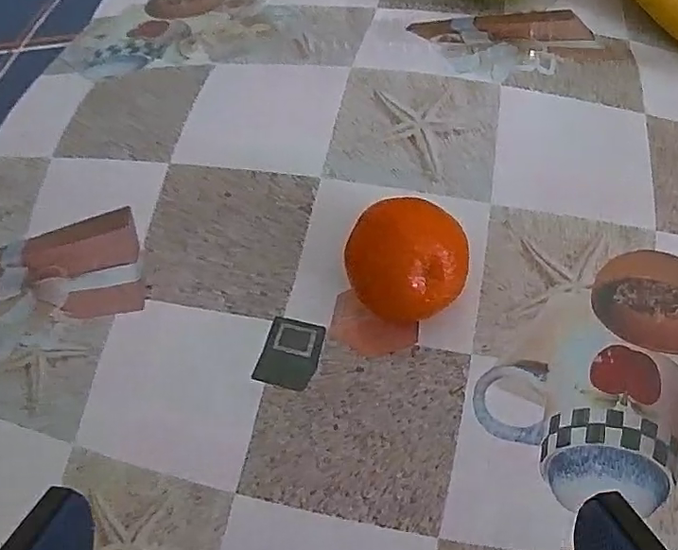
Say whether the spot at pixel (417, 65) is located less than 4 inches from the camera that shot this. no
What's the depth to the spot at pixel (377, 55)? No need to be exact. From where the picture was taken, the spot at pixel (377, 55) is about 10 inches away.
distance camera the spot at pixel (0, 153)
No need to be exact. From the viewpoint of this photo, the spot at pixel (0, 153) is 10 inches away.
